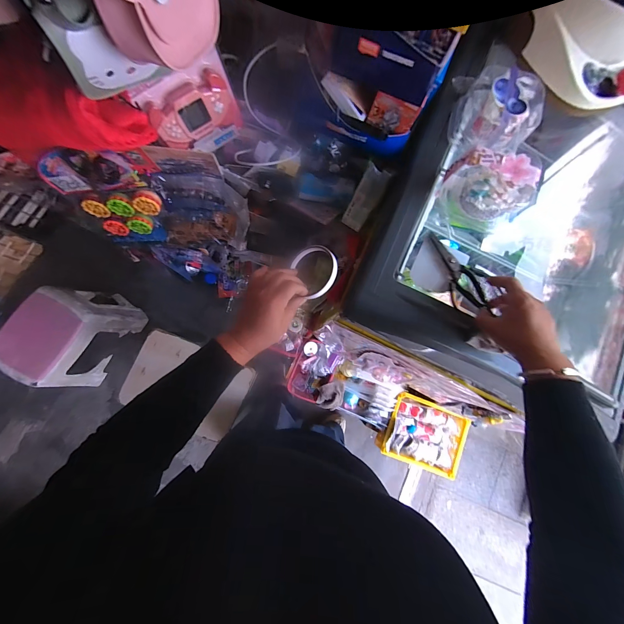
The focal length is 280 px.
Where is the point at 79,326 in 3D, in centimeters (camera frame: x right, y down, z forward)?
(-75.5, 4.8, 90.4)

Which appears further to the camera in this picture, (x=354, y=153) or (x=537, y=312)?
(x=354, y=153)

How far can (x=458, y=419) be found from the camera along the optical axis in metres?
1.01

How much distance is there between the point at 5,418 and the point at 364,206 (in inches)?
61.91

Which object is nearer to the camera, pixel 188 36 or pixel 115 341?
pixel 188 36

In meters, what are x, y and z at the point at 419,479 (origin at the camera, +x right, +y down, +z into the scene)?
(0.485, 0.754, 1.254)

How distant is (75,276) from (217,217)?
1162mm

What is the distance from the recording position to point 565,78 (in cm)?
47.1

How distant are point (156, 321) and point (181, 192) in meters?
0.84

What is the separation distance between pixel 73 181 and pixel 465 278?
66.1 centimetres

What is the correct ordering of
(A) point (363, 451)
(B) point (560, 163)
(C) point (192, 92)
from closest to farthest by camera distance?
(C) point (192, 92), (B) point (560, 163), (A) point (363, 451)

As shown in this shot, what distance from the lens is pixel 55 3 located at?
0.24 metres

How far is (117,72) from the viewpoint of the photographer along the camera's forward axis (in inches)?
12.03

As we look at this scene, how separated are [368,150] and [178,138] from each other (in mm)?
352

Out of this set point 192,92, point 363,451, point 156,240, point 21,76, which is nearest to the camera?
point 21,76

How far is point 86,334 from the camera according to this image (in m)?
0.94

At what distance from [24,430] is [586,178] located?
7.004ft

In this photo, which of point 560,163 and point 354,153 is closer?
point 354,153

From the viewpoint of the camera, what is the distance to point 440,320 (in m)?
0.46

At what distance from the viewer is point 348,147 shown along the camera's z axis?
1.800ft

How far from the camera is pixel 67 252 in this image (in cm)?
127.0

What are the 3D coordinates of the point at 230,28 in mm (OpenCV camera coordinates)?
(-170, -588, 578)

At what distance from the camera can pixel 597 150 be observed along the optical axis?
0.74 m
